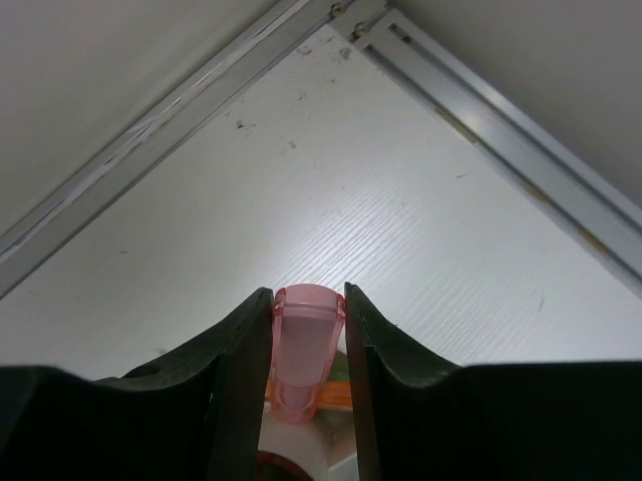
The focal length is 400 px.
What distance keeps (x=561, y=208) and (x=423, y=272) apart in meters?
0.123

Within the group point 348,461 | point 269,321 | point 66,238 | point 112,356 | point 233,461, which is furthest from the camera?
point 66,238

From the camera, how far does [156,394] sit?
46mm

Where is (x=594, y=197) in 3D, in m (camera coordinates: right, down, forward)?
(0.209, -0.035, 0.302)

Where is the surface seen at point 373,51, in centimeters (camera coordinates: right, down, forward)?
(4.4, -16.6, 34.1)

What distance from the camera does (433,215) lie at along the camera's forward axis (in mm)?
287

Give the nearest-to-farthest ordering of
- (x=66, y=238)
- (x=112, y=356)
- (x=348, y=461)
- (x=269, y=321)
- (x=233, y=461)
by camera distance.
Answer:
(x=233, y=461) → (x=269, y=321) → (x=348, y=461) → (x=112, y=356) → (x=66, y=238)

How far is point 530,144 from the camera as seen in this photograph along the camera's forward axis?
316mm

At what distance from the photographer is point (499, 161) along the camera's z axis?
0.315 meters

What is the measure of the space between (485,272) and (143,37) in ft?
0.957

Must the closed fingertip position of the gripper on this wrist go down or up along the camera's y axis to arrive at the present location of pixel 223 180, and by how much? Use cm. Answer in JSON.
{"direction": "up", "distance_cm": 6.7}

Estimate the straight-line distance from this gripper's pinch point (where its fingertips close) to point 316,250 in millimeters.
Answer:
138

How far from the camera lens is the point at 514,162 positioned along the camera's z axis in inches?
12.26

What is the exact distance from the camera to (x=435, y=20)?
13.00 inches

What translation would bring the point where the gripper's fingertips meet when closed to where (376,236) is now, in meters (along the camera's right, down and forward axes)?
(0.044, -0.024, 0.137)

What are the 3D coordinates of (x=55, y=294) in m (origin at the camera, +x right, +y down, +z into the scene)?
(-0.198, 0.038, 0.291)

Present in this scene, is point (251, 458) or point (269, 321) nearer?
point (251, 458)

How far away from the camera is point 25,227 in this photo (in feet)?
1.025

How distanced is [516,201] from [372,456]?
263 mm

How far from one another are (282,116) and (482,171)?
158mm

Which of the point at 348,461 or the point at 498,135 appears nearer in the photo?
the point at 348,461

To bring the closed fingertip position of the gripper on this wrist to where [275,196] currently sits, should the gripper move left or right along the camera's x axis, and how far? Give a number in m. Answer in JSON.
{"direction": "left", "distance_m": 0.030}

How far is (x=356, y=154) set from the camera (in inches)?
11.83

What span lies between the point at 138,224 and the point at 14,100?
4.20 inches

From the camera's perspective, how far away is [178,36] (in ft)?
0.983

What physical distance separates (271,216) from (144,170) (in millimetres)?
112

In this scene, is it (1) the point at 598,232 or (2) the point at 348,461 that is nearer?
(2) the point at 348,461
